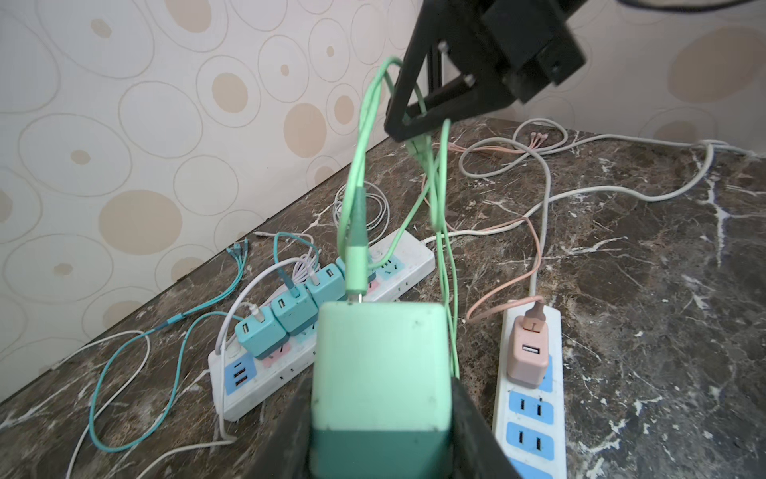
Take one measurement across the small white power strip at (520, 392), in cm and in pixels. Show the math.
Actual span ≈ 5.6 cm
Endpoints: (495, 393), (563, 391)
Apparent span = √((563 − 495)² + (393 − 391)²) = 68 px
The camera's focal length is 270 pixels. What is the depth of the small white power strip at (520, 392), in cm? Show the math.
Distance from the camera = focal length × actual span / apparent span = 270 × 5.6 / 68 = 22.2 cm
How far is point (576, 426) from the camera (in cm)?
23.7
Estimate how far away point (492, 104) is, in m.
0.150
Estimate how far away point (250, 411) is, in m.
0.299
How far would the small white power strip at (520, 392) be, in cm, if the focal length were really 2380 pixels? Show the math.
Distance from the camera = focal length × actual span / apparent span = 2380 × 5.6 / 68 = 196.0 cm
